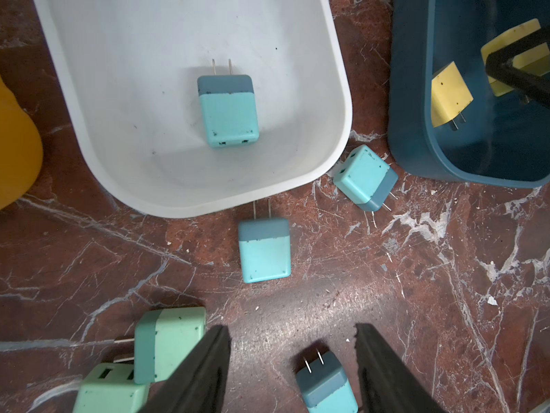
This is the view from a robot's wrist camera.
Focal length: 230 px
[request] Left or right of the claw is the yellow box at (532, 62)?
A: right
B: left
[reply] A
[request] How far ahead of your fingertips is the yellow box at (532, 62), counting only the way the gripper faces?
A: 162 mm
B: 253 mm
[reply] A
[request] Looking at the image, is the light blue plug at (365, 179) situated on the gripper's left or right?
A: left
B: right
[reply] B
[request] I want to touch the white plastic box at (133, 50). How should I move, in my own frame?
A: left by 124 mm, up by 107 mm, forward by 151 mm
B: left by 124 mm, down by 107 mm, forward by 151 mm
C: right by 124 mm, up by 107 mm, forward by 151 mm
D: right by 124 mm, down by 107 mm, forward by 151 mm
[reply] A
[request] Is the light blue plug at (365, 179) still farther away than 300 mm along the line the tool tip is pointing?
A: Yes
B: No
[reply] B
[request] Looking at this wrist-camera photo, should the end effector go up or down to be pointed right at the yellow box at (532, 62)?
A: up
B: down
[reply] A
